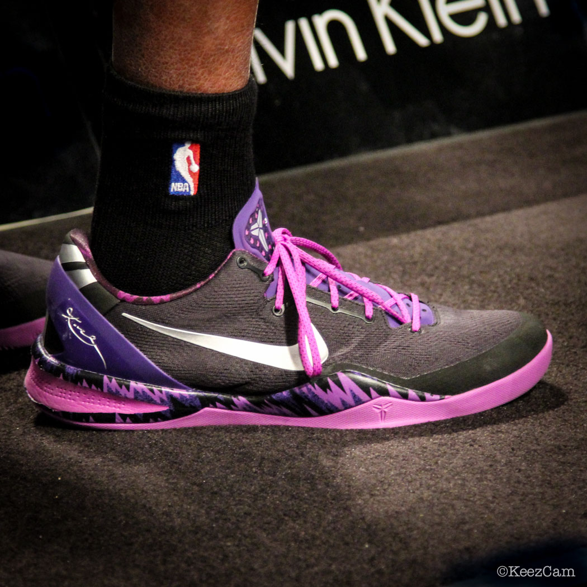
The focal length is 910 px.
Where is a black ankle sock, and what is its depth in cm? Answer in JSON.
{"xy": [157, 189], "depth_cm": 53.2}
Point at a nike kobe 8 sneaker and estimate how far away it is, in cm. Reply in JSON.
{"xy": [271, 345], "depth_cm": 56.0}
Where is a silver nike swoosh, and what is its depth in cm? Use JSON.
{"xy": [242, 345], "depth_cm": 56.0}
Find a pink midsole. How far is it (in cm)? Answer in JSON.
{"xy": [347, 417], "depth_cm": 56.3}
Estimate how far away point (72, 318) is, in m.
0.558
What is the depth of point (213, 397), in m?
0.564
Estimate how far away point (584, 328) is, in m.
0.652
